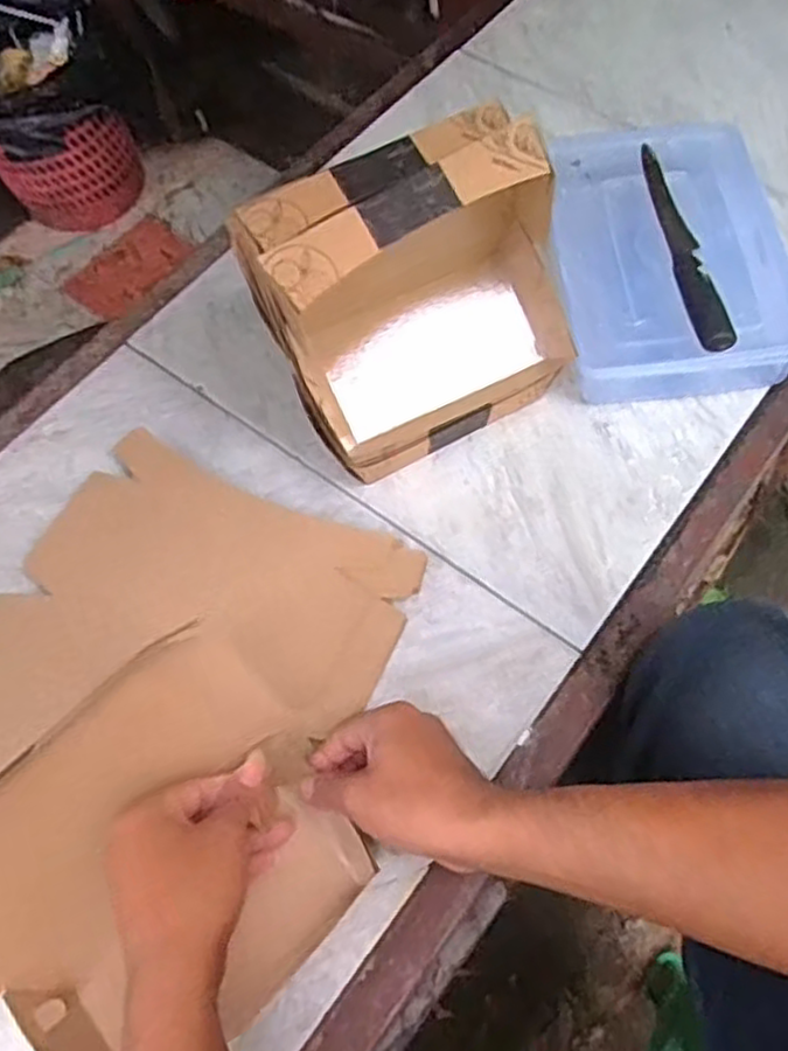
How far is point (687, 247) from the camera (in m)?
0.670
